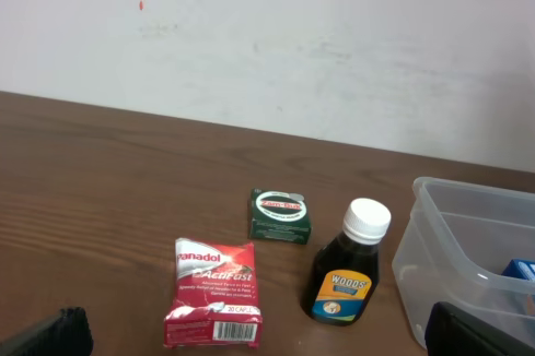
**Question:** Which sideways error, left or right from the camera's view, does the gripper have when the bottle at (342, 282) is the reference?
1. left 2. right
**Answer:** 1

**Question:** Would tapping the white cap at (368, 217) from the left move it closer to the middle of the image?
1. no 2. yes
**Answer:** 1

